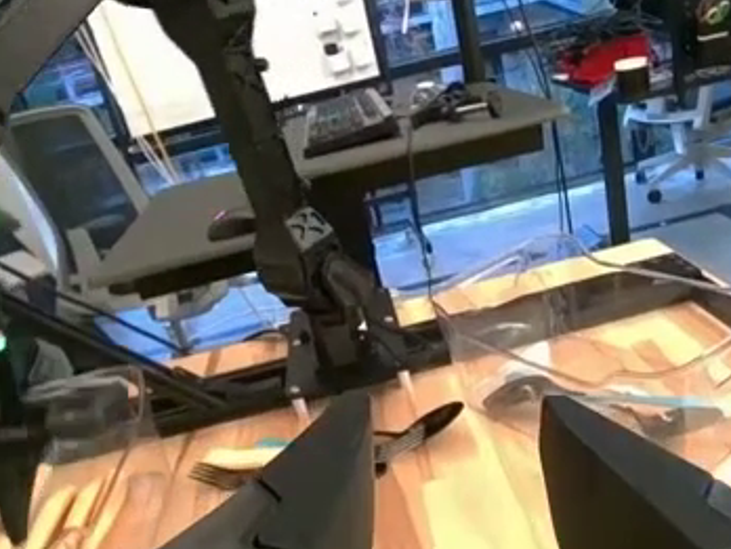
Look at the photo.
Prompt: which is deeper pixel (343, 385) or pixel (473, 449)
Response: pixel (343, 385)

Prompt: Tell me: pixel (360, 194) or pixel (553, 369), which is nearer the camera?
Response: pixel (553, 369)

Prompt: How much distance lies between pixel (215, 259) and pixel (553, 369), point to point? Measure in mm.
Response: 620 millimeters

Prompt: Determine the distance from pixel (66, 129) to pixel (360, 194). Measure in mm.
Response: 1426 millimeters

Prompt: Estimate how far from the lens pixel (215, 259) is. Measure in mm.
Response: 1078 millimeters

Prompt: is pixel (66, 129) closer than 1200 millimeters to the camera
Response: no

Prompt: need distance pixel (473, 449) to pixel (343, 385)
Measure in mm.
Response: 174 millimeters

Prompt: Tell me the distance from the viewpoint to pixel (158, 482). Measure in mm.
Response: 615 millimeters

